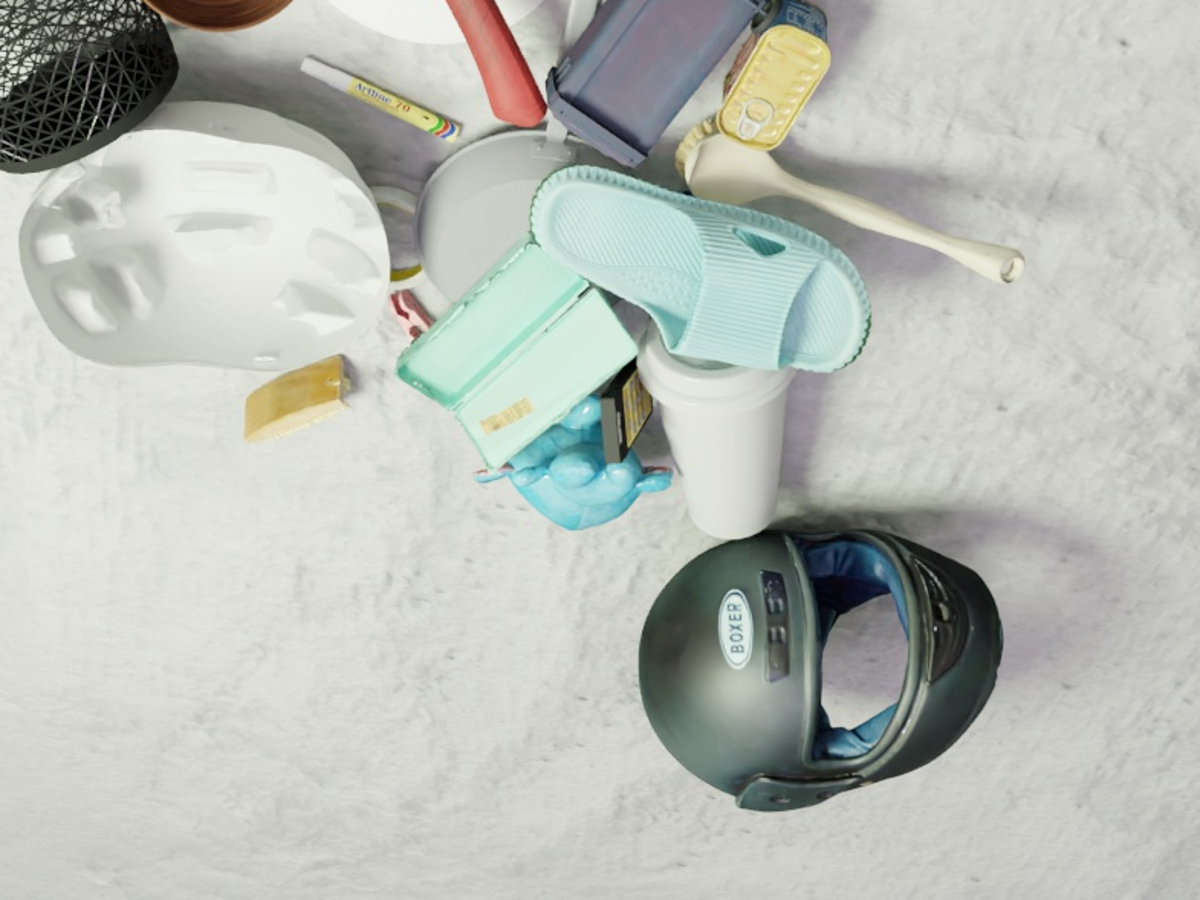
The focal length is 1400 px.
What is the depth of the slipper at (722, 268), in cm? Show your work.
Opposite edges: (530, 230), (868, 326)
Actual span parallel to the image plane: about 26.4 cm
Span in the image = sqrt((868 - 530)^2 + (326 - 230)^2) = 351 px
Depth = focal length * actual span / span in the image = 1400 * 26.4 / 351 = 105.3 cm
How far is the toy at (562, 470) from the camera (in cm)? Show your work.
Opposite edges: (478, 482), (598, 398)
Actual span parallel to the image plane: about 12.8 cm
Span in the image = sqrt((598 - 478)^2 + (482 - 398)^2) = 146 px
Depth = focal length * actual span / span in the image = 1400 * 12.8 / 146 = 122.7 cm
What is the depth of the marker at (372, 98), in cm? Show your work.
Opposite edges: (301, 62), (460, 135)
Actual span parallel to the image plane: about 13.9 cm
Span in the image = sqrt((460 - 301)^2 + (135 - 62)^2) = 175 px
Depth = focal length * actual span / span in the image = 1400 * 13.9 / 175 = 111.2 cm
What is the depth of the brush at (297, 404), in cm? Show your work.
Opposite edges: (244, 420), (349, 379)
Actual span parallel to the image plane: about 10.6 cm
Span in the image = sqrt((349 - 244)^2 + (420 - 379)^2) = 113 px
Depth = focal length * actual span / span in the image = 1400 * 10.6 / 113 = 131.3 cm
